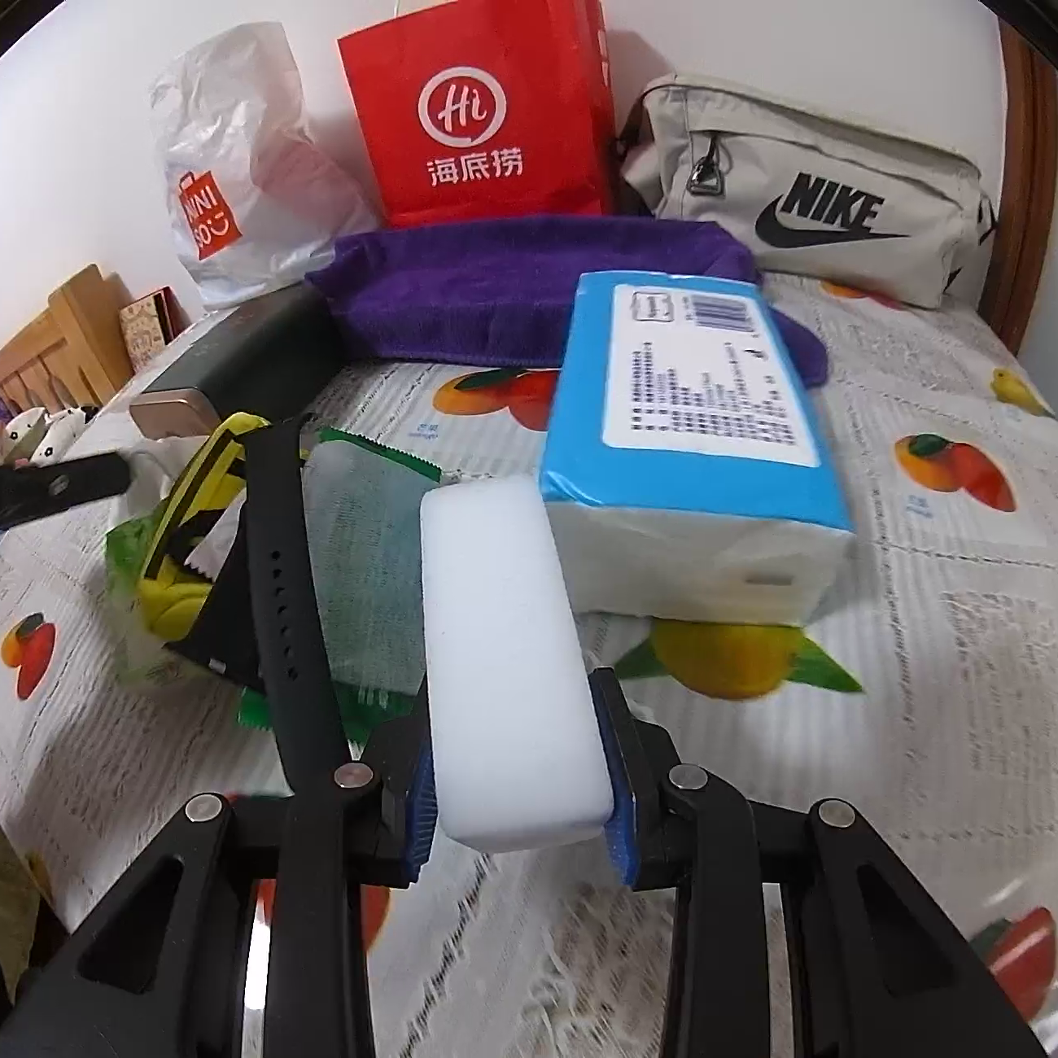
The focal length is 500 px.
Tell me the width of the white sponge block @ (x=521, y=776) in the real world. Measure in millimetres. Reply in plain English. Side to side, the width of the white sponge block @ (x=521, y=776) is about 30 millimetres.
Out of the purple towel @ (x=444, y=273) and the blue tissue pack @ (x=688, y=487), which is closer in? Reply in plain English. For the purple towel @ (x=444, y=273) versus the blue tissue pack @ (x=688, y=487), closer to the camera is the blue tissue pack.
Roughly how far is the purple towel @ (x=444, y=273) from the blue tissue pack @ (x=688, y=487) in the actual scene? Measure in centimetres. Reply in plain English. Going straight from the purple towel @ (x=444, y=273) to the blue tissue pack @ (x=688, y=487) covers 36.4 centimetres.
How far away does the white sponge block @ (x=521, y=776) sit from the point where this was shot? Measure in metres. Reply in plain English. The estimated depth of the white sponge block @ (x=521, y=776) from the camera is 0.080 metres.
